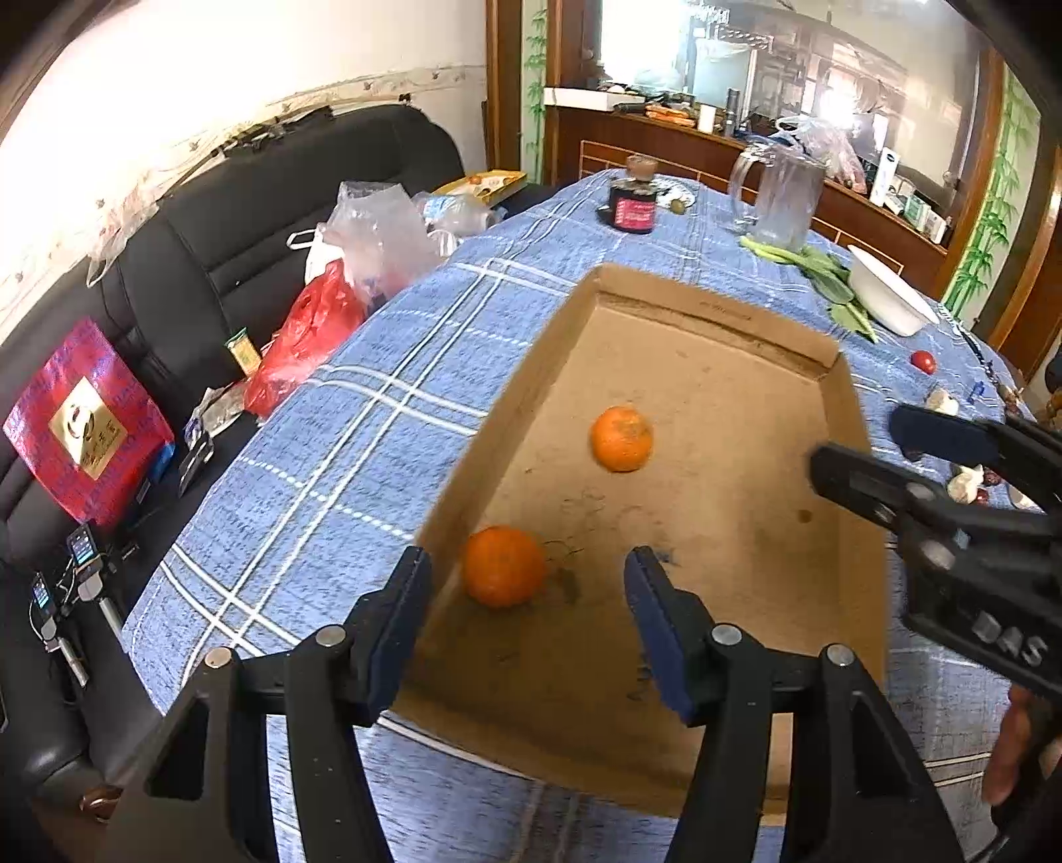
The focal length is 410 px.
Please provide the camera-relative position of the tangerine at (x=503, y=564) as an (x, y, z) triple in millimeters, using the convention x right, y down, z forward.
(-10, 45, 151)

